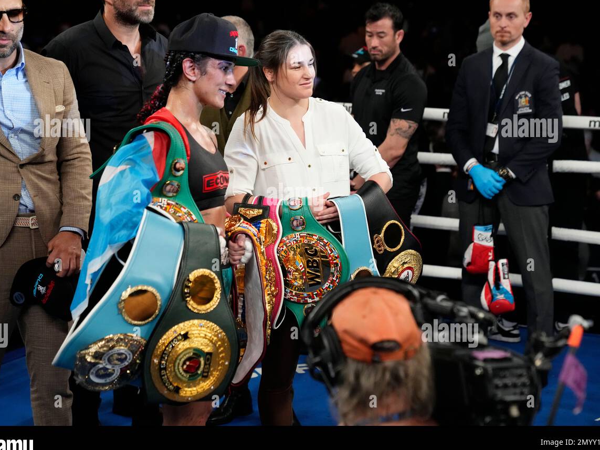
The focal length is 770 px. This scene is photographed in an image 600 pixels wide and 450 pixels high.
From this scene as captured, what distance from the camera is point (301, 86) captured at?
111 inches

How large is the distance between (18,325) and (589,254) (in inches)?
151

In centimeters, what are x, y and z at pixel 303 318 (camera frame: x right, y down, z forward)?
(1, 33, 270)

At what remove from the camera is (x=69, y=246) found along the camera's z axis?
2.69 meters

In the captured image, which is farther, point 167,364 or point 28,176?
point 28,176

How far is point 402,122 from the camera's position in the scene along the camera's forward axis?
4.15 m

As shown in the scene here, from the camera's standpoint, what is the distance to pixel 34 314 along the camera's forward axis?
2693 millimetres

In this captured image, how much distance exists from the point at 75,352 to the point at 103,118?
55.8 inches

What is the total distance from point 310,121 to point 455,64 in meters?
4.16

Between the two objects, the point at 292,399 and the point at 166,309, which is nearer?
the point at 166,309

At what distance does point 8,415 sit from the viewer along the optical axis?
341cm

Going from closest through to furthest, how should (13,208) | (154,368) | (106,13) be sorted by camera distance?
1. (154,368)
2. (13,208)
3. (106,13)

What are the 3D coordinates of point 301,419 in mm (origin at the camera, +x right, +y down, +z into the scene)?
(5, 855, 3389)

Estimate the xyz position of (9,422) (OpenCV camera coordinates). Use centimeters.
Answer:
(-126, 86, 333)

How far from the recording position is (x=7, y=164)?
2.66m

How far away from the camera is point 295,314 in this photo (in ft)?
8.91

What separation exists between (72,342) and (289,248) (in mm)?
860

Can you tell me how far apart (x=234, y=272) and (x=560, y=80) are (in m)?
2.64

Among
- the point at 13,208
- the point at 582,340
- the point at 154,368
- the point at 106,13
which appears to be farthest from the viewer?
the point at 582,340

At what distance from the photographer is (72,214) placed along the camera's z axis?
2754 mm

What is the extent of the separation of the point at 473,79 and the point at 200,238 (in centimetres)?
222

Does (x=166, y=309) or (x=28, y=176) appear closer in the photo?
(x=166, y=309)

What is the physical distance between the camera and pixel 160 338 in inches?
86.2
